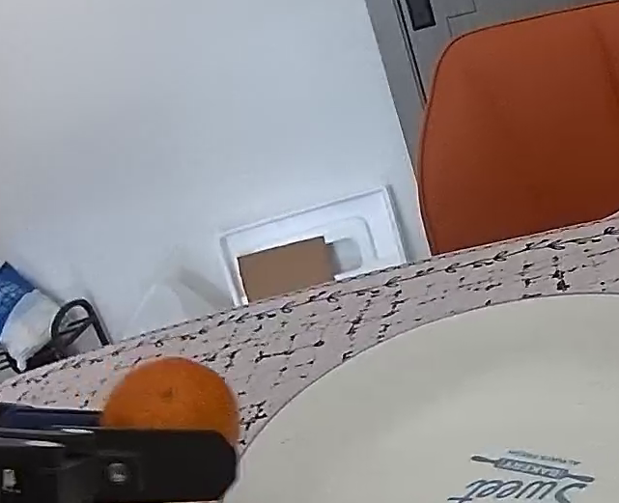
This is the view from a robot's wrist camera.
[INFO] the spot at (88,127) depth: 191.4 cm
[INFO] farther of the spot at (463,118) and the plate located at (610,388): the spot at (463,118)
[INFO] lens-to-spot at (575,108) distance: 73.5 cm
